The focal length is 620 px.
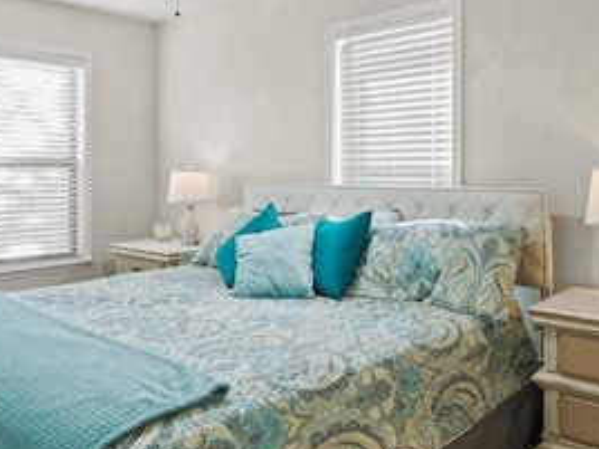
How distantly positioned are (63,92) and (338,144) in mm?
2275

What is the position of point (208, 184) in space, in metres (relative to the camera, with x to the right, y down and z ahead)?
(-0.65, -0.31, 4.54)

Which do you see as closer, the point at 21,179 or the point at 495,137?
the point at 495,137

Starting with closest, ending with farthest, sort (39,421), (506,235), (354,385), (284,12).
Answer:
(39,421), (354,385), (506,235), (284,12)

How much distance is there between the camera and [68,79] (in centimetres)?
477

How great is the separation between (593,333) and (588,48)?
1354 mm

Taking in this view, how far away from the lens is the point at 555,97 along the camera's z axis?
9.66 ft

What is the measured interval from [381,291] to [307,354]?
2.88 feet

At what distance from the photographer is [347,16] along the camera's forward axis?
3.79m

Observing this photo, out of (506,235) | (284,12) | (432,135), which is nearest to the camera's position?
(506,235)

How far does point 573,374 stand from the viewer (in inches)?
95.8

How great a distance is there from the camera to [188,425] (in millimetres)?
1524

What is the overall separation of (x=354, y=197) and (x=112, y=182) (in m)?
2.34

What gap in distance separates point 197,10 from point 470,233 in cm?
304

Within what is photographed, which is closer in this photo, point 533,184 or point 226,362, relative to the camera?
point 226,362

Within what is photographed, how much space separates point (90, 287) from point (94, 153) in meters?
2.09

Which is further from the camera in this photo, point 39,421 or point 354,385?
point 354,385

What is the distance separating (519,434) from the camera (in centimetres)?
270

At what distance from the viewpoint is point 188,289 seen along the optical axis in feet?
10.1

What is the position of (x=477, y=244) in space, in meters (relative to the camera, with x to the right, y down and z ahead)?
(0.79, 0.08, 2.70)

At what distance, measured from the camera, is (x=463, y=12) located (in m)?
3.24

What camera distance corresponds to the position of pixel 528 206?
295cm

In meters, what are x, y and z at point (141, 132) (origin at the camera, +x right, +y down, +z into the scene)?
(-1.32, -0.79, 5.23)
